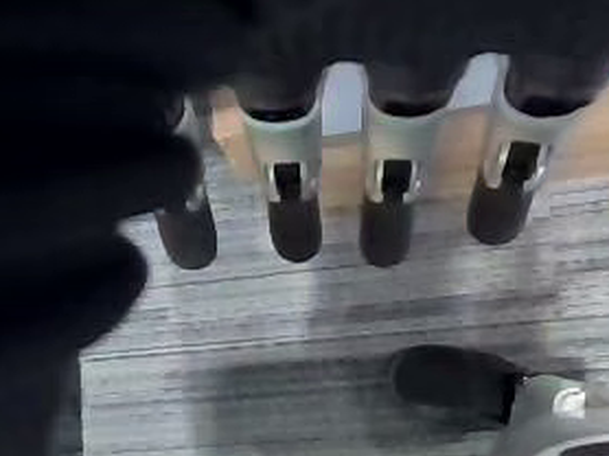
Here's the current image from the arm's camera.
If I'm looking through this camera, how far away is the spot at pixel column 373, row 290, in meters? The depth of the spot at pixel column 373, row 290 is 0.634 m.
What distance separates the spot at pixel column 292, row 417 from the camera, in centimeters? The range from the camera to the spot at pixel column 292, row 417 is 62.4 cm.
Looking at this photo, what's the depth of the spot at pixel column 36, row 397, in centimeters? Relative to the camera, the spot at pixel column 36, row 397 sits at a depth of 6.3 cm.
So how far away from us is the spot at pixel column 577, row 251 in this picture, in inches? The distance from the camera to the spot at pixel column 577, row 251 is 23.9 in.
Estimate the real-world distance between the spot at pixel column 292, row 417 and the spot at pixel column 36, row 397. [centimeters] A straight line from the spot at pixel column 292, row 417 to the spot at pixel column 36, row 397 would be 58.4 cm long.
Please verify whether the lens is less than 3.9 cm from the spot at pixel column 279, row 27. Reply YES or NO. NO
